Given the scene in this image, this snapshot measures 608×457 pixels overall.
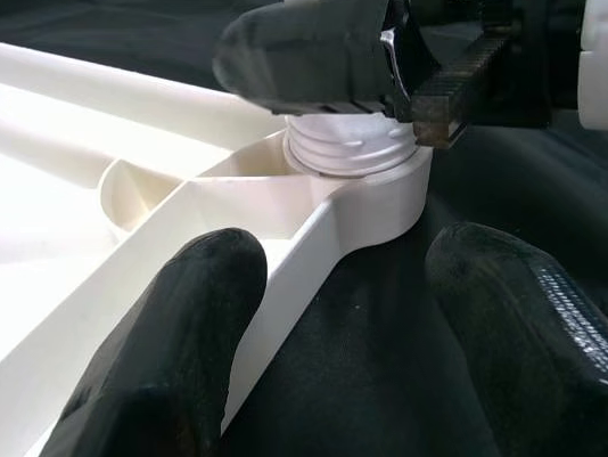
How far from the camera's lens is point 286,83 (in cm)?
10.8

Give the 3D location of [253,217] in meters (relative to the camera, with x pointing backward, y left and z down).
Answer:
(-0.157, 0.017, -0.004)

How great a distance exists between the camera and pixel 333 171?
0.14 m

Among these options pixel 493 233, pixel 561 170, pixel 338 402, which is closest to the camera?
pixel 493 233

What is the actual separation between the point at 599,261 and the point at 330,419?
101 millimetres

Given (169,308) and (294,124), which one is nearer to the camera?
(169,308)

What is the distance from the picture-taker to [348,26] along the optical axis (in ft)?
0.31

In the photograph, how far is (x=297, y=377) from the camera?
13.6 centimetres

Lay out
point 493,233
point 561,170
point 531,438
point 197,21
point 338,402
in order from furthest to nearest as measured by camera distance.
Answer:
point 197,21, point 561,170, point 338,402, point 493,233, point 531,438

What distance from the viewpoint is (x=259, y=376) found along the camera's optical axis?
135 mm

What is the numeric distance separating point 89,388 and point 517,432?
0.191 feet

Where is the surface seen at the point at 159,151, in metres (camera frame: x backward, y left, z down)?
(-0.185, 0.057, -0.031)

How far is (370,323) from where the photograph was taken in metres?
0.15

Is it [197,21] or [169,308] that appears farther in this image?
[197,21]

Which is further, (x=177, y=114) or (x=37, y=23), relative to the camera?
(x=37, y=23)

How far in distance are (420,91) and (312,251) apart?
6.3cm

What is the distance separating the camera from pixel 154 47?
0.28 m

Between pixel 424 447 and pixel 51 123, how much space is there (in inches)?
7.71

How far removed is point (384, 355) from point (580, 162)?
0.362 ft

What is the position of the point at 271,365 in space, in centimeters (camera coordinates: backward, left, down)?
(-13.9, 1.0, 4.0)

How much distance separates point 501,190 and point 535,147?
2.8 centimetres

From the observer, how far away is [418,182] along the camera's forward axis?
0.499ft

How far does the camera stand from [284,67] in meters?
0.11
